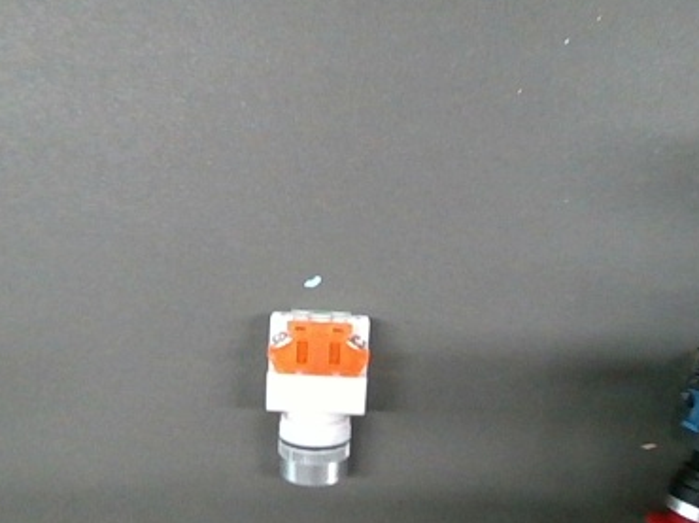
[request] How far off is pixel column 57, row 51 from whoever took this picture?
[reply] 27.8 cm
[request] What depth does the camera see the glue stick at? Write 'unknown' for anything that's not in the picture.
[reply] unknown
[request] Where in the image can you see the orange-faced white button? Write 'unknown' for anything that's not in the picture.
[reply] column 316, row 395
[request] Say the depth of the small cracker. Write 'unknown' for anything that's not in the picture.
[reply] unknown
